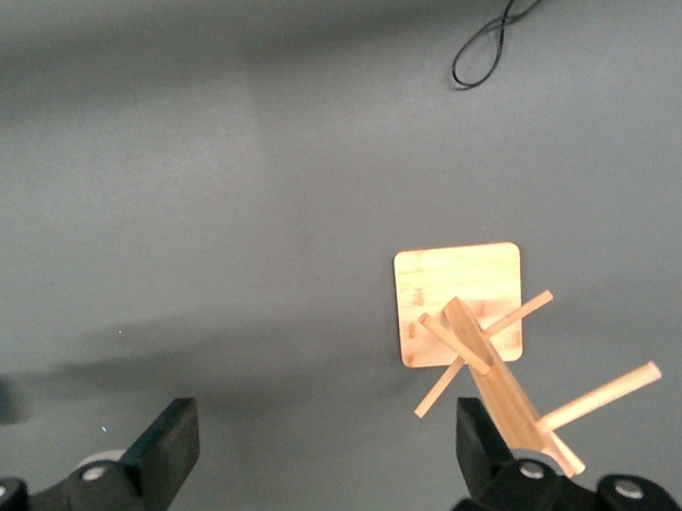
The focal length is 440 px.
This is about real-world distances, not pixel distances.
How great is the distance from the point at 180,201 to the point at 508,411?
47.2cm

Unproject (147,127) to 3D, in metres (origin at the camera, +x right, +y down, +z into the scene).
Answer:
(-0.252, -0.167, 0.576)

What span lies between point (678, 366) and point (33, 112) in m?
0.92

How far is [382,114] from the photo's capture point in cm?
55.0

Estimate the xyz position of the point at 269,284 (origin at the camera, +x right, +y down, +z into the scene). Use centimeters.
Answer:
(-9.7, 4.0, 60.1)

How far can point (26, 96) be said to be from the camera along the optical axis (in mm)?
582

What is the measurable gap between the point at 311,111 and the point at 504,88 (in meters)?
0.24

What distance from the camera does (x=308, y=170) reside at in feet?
1.87

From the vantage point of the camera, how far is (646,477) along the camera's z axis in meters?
0.61

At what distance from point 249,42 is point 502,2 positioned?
0.31 m

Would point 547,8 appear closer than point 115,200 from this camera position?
Yes

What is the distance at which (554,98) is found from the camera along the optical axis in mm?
530

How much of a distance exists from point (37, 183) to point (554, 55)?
690 mm

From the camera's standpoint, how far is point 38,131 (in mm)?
589

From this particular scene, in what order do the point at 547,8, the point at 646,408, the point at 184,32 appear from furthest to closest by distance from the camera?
the point at 646,408, the point at 184,32, the point at 547,8

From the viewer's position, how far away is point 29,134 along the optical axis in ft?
1.94

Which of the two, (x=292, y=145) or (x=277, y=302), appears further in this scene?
(x=277, y=302)

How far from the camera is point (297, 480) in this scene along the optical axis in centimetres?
65.4

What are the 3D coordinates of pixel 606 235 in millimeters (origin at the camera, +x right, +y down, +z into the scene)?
(338, -25, 554)

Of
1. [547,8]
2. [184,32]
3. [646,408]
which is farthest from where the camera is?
[646,408]

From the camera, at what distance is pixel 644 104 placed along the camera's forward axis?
20.57 inches

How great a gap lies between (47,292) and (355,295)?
0.44 meters
